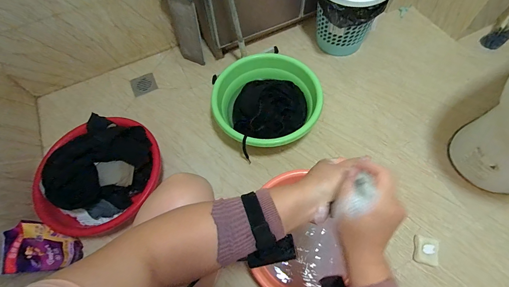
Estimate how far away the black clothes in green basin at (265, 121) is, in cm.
90.0
